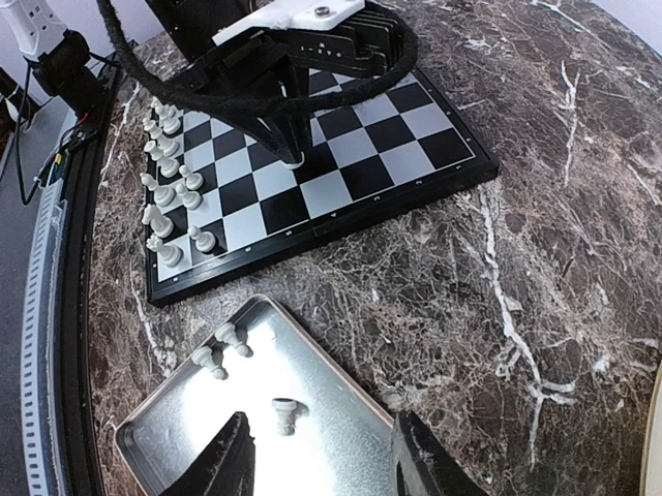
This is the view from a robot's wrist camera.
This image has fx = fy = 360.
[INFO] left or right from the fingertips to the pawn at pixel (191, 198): left
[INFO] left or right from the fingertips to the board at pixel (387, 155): right
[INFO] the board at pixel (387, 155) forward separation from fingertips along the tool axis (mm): 195
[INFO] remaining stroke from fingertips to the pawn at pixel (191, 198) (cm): 21
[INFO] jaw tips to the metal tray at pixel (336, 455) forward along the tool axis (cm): 5
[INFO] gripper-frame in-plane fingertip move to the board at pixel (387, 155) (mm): right 47 and up 41
